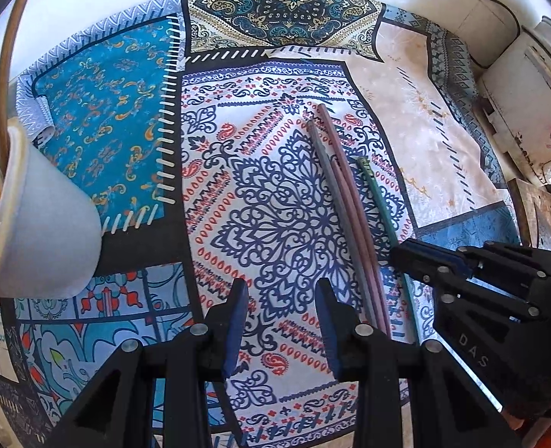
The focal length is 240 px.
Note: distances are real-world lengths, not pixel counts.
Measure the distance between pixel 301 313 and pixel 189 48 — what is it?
0.904 ft

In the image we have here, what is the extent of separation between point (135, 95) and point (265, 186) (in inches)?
6.10

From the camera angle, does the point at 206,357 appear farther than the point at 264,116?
No

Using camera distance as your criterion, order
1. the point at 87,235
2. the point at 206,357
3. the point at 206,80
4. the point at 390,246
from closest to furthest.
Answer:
1. the point at 206,357
2. the point at 87,235
3. the point at 390,246
4. the point at 206,80

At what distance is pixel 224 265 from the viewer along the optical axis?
0.140m

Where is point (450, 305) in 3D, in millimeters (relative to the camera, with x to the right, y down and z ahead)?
(78, 36, 79)

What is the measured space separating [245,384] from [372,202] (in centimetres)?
15.5

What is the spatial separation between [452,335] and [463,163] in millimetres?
226

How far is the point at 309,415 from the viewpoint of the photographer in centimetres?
11.9

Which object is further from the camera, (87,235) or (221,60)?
(221,60)

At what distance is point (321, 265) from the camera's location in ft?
0.488

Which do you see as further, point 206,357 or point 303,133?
point 303,133

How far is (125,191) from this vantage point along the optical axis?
0.142 meters

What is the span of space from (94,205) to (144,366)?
0.419 ft

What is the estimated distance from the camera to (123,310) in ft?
0.398

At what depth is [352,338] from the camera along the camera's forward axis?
2.87 inches

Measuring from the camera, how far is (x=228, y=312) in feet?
0.290

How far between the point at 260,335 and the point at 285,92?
0.192 meters

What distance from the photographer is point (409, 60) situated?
24.1cm

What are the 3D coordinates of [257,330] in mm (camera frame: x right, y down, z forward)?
(-11, 64, 132)

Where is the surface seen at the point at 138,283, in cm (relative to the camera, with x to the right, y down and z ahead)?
(-8.7, 3.8, 12.8)

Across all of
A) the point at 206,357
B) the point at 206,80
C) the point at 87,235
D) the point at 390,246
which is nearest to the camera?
the point at 206,357

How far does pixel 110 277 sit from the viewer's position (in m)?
0.126
